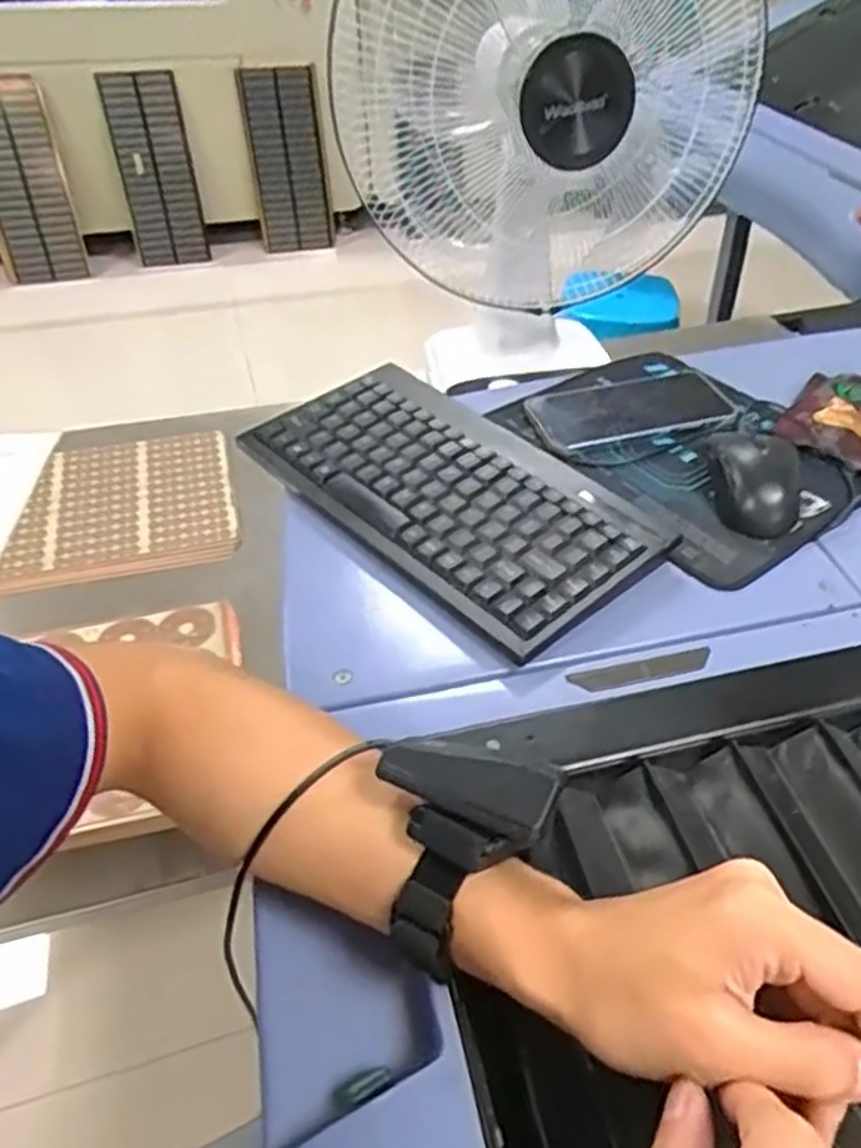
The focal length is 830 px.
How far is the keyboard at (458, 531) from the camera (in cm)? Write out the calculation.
Opposite edges: (326, 391), (604, 606)
Real size across the view ≈ 24.1 cm
Apparent size = √((604 - 326)² + (606 - 391)²) = 351 px
Depth = focal length × real size / apparent size = 830 × 24.1 / 351 = 57.0 cm
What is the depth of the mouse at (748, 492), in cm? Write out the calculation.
Opposite edges: (755, 432), (755, 539)
Real size across the view ≈ 7.5 cm
Apparent size = 539 - 432 = 107 px
Depth = focal length × real size / apparent size = 830 × 7.5 / 107 = 58.2 cm
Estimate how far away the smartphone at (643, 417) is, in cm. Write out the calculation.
Opposite edges: (534, 429), (727, 397)
Real size across the view ≈ 15.9 cm
Apparent size = √((727 - 534)² + (429 - 397)²) = 196 px
Depth = focal length × real size / apparent size = 830 × 15.9 / 196 = 67.3 cm
